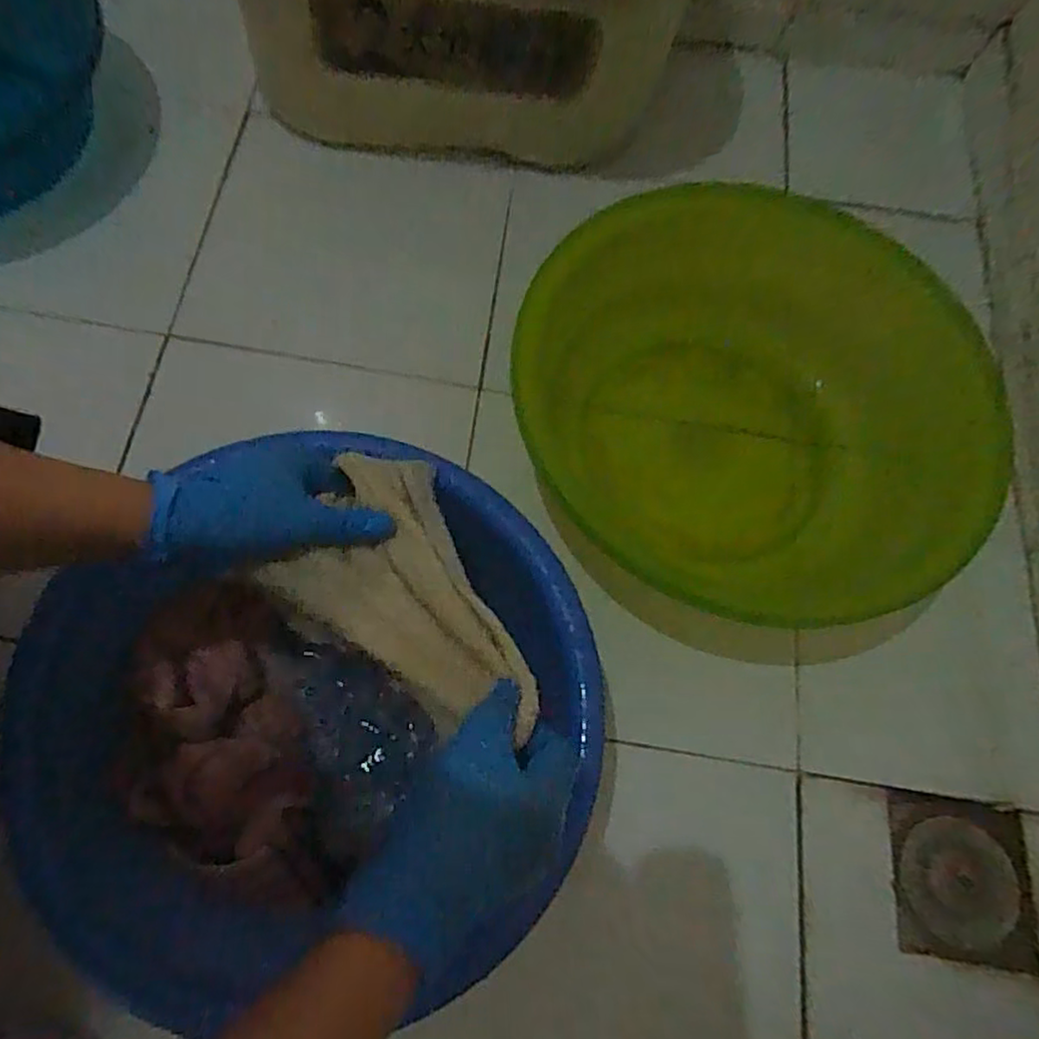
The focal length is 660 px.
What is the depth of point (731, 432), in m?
0.533
